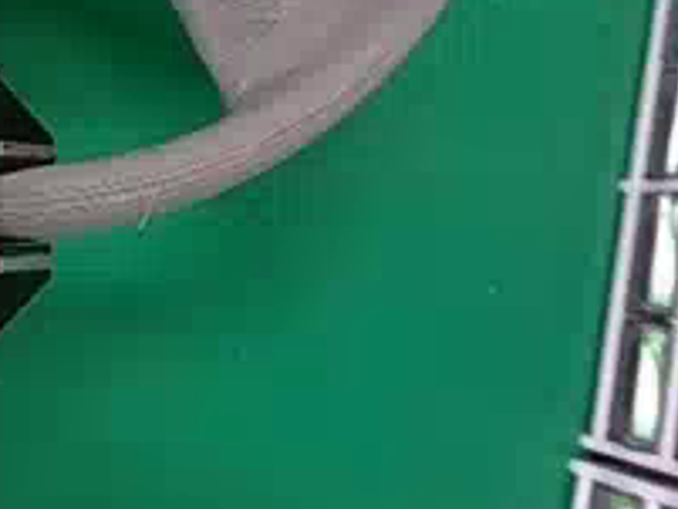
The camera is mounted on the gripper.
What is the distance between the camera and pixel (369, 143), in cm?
34.8 cm
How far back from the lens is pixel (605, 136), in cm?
45.1 cm
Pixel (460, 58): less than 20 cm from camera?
no
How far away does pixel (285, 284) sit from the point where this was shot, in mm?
327 mm
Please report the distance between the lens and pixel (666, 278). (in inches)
16.7 in
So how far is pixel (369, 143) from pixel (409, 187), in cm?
3.3 cm
